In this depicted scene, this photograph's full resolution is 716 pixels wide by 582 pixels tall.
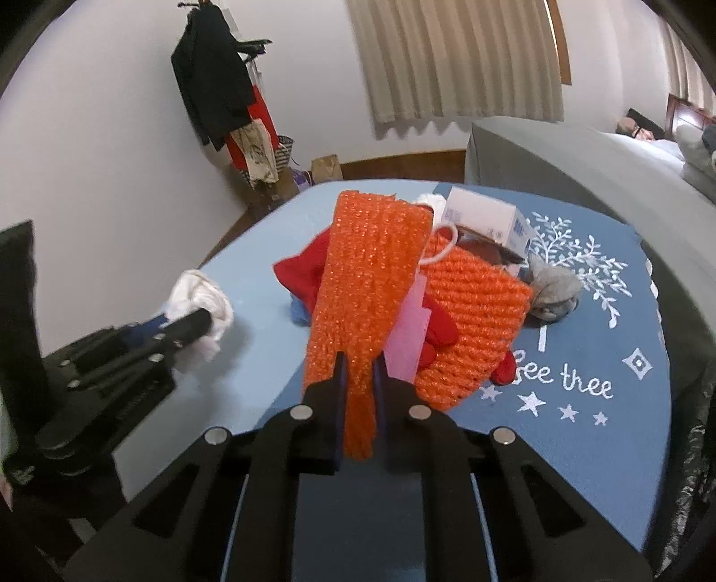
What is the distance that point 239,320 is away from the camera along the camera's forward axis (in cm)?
26.3

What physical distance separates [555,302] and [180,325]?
24.3cm

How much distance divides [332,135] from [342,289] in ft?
6.85

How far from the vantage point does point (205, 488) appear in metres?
0.04

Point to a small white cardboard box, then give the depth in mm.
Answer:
(488,220), 175 mm

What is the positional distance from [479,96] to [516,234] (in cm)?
199.9

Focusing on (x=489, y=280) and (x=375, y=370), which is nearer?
(x=375, y=370)

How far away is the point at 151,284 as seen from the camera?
89.1 centimetres

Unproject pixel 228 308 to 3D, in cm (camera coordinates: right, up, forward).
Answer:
(-9.5, -1.0, 18.3)

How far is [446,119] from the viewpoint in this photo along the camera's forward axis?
5.399 feet

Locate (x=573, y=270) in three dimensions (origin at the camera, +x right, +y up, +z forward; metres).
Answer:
(0.215, 0.024, 0.213)

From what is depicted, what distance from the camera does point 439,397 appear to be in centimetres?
14.5

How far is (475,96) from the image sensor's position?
4.760 ft

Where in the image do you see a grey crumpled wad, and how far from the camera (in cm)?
[553, 287], 15.3 cm

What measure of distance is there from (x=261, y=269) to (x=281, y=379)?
0.17m

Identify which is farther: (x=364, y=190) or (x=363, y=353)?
(x=364, y=190)

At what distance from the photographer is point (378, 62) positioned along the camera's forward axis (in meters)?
1.37

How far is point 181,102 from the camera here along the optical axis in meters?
0.93

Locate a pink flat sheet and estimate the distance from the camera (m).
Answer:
(410,340), 0.140 m
